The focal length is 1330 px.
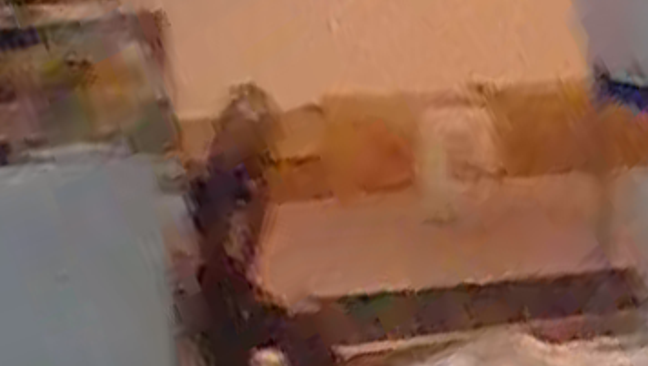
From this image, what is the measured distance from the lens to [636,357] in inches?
37.64

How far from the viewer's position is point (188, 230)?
1.80m

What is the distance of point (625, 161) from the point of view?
2.00m

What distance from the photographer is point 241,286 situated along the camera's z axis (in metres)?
2.44

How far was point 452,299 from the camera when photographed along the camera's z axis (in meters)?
2.69

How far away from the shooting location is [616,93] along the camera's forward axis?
1.91 m

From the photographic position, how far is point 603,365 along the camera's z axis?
0.98m

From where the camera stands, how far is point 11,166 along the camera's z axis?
124.6cm

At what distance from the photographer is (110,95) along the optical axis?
1.33 meters
